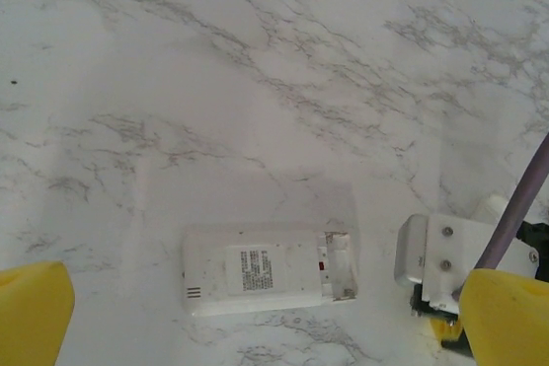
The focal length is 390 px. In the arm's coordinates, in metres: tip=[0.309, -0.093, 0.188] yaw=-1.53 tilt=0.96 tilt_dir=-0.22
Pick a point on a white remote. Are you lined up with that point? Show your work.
White remote: at (265, 271)
Spot straight below the gripper: (173, 311)
Gap right in the image ≈ 0.056 m
Gap up in the image ≈ 0.027 m
Image right, in the arm's axes = (cos(yaw), sin(yaw)) = (cos(-1.53), sin(-1.53)) = (0.041, -0.999)
Image up, in the arm's axes = (-sin(yaw), cos(yaw)) = (0.999, 0.041)
Move = gap right × image right + gap up × image up = 0.056 × (0.041, -0.999) + 0.027 × (0.999, 0.041) = (0.029, -0.055) m
New position = tip + move = (0.309, -0.093) + (0.029, -0.055) = (0.338, -0.148) m
Length of the move = √(0.029² + (-0.055)²) = 0.062 m
Lined up (within 0.02 m)? 0.062 ≥ 0.02, so no
